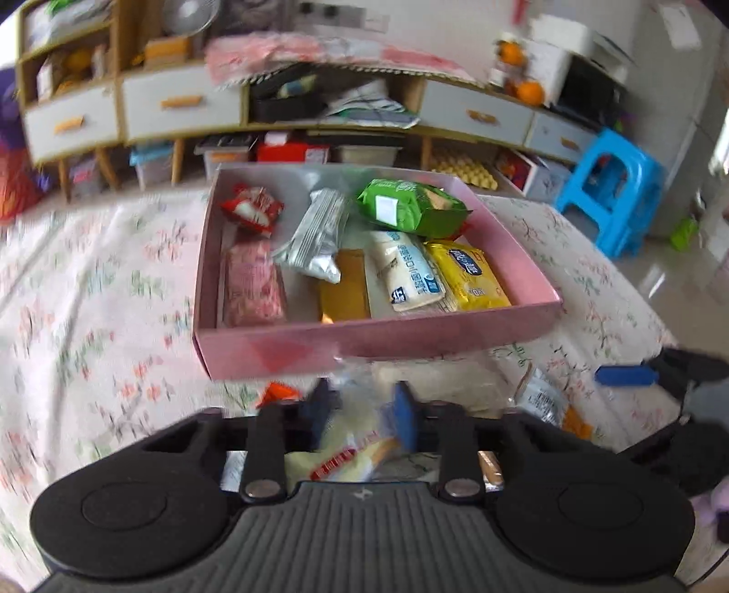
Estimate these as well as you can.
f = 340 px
[INFO] farther object (point (488, 354) | point (270, 334)): Point (488, 354).
[INFO] point (305, 294) z-depth: 23.5 cm.
[INFO] point (515, 384) / point (488, 354) distance: 3.1 cm.
